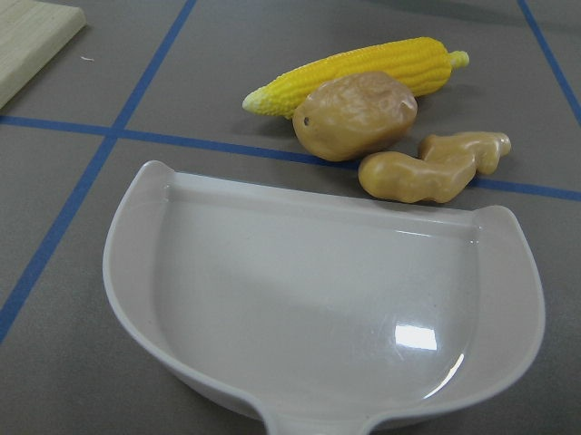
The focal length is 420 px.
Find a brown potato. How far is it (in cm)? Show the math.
Position in the image: (356, 115)
Edges: (296, 134), (413, 97)
Apparent size = sqrt((413 - 296)^2 + (134 - 97)^2) = 123 px
Actual size ≈ 8.8 cm
Depth = focal length * actual size / apparent size = 420 * 8.8 / 123 = 30.0 cm
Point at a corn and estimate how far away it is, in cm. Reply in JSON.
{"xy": [420, 62], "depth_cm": 34.6}
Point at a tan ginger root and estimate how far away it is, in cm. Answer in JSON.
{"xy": [390, 174], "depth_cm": 28.1}
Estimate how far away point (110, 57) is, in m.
0.390
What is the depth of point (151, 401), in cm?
20.8
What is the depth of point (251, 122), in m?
0.346
